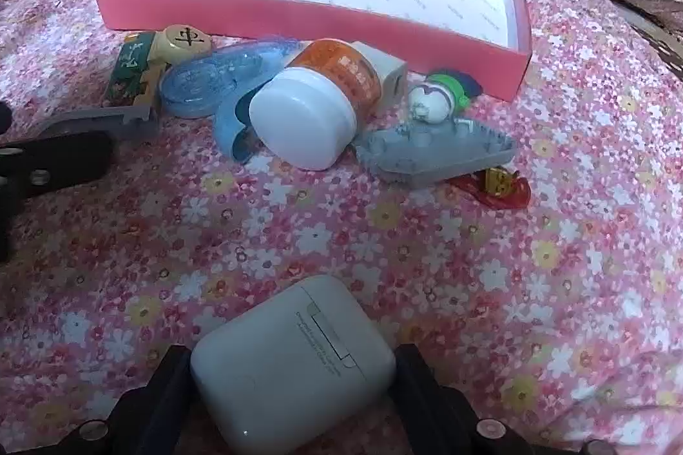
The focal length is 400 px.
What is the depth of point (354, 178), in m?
0.159
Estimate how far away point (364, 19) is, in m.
0.174
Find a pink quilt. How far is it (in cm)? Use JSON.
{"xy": [600, 310], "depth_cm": 12.2}
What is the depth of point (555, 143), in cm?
16.6
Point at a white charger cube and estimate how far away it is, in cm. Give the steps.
Pixel: (299, 362)
Endpoints: (210, 414), (372, 322)
Apparent size = sqrt((372 - 210)**2 + (414 - 322)**2) = 186 px
True size ~ 5.1 cm
Distance = focal length * true size / apparent size = 400 * 5.1 / 186 = 11.0 cm
